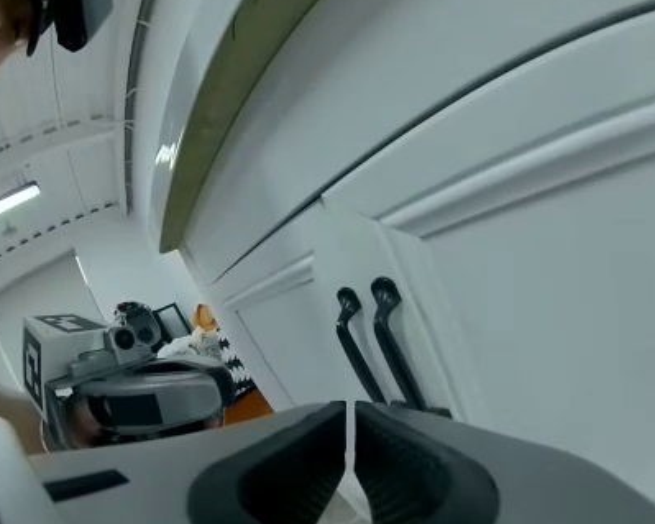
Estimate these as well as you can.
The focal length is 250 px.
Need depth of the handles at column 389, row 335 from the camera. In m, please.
0.144 metres
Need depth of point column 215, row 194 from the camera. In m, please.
0.234 metres
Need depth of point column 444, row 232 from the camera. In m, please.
0.109 metres
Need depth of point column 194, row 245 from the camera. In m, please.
0.328 metres
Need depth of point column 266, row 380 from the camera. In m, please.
0.353 metres
